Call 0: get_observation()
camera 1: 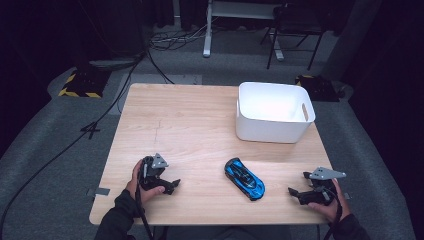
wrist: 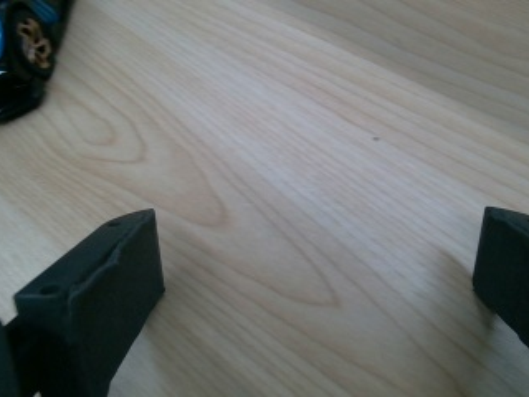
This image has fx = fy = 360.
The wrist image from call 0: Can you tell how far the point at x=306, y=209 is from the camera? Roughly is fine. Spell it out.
Eleven centimetres.
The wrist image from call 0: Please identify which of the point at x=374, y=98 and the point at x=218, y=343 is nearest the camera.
The point at x=218, y=343.
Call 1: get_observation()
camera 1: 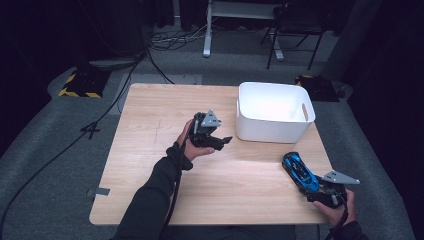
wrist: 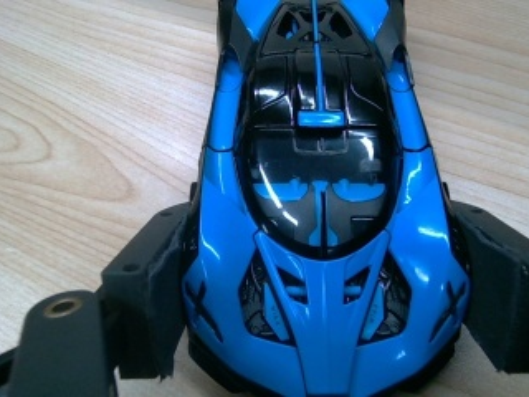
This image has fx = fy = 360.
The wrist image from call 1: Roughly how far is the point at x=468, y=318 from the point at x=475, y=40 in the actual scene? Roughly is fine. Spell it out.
Thirteen centimetres.
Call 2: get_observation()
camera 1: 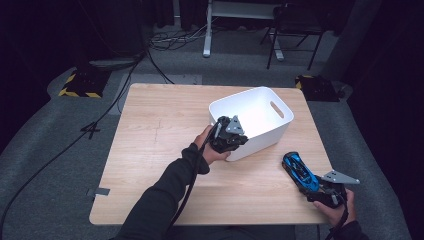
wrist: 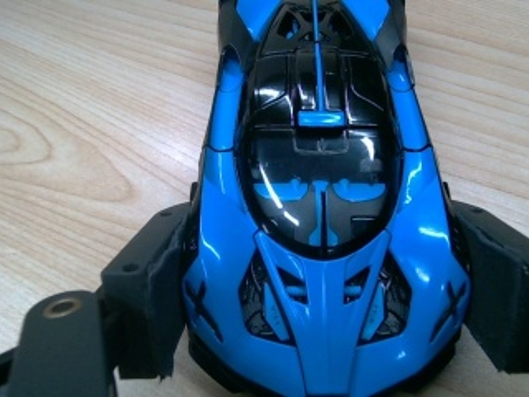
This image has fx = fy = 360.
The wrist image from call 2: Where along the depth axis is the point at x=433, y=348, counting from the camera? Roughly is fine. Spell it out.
Seven centimetres.
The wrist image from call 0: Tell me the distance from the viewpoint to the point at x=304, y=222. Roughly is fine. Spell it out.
Eleven centimetres.
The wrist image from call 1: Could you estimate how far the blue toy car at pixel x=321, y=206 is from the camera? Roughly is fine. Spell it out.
Eight centimetres.
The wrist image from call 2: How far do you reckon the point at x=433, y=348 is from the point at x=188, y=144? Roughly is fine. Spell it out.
Ten centimetres.
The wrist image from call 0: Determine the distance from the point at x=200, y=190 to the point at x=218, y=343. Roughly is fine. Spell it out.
Five centimetres.
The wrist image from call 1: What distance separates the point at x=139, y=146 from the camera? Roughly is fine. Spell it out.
Thirteen centimetres.
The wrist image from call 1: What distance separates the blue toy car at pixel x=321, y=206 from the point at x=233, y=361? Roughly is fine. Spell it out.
Three centimetres.
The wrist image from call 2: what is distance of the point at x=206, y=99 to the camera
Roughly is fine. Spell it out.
Fourteen centimetres.
